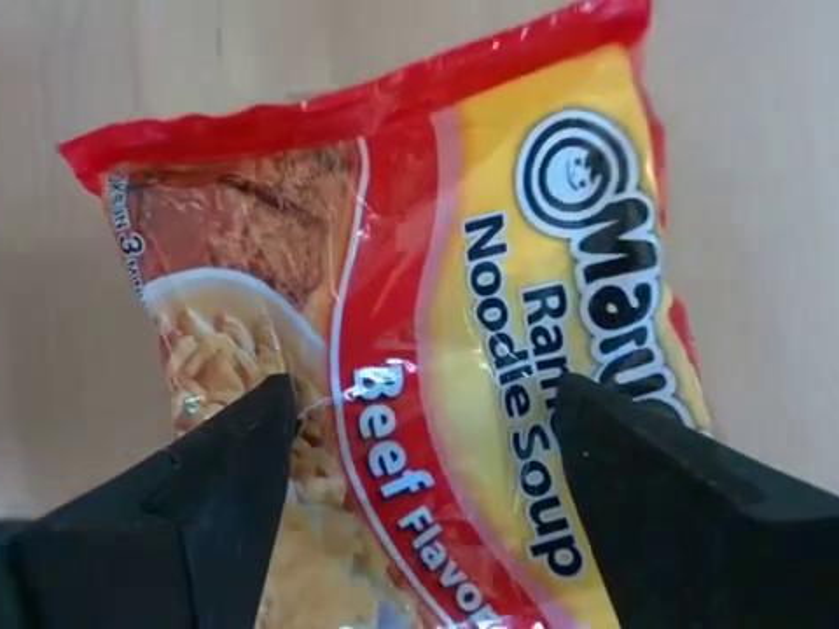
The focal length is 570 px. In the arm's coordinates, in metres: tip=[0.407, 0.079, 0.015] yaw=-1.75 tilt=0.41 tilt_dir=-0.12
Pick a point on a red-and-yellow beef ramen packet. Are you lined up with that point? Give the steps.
Red-and-yellow beef ramen packet: at (420, 332)
Going straight down, the gripper lands at: (419, 411)
Offset right in the image: about -0.001 m
Offset up in the image: about 0.015 m
Image right, in the arm's axes = (cos(yaw), sin(yaw)) = (cos(-1.75), sin(-1.75)) = (-0.178, -0.984)
Image up, in the arm's axes = (-sin(yaw), cos(yaw)) = (0.984, -0.178)
Move = offset right * image right + offset up * image up = -0.001 * (-0.178, -0.984) + 0.015 * (0.984, -0.178) = (0.015, -0.002) m
Target = tip + move = (0.407, 0.079) + (0.015, -0.002) = (0.422, 0.077) m
Length of the move = sqrt(0.015^2 + (-0.002)^2) = 0.015 m
Lined up (within 0.02 m)? 0.015 < 0.02, so yes
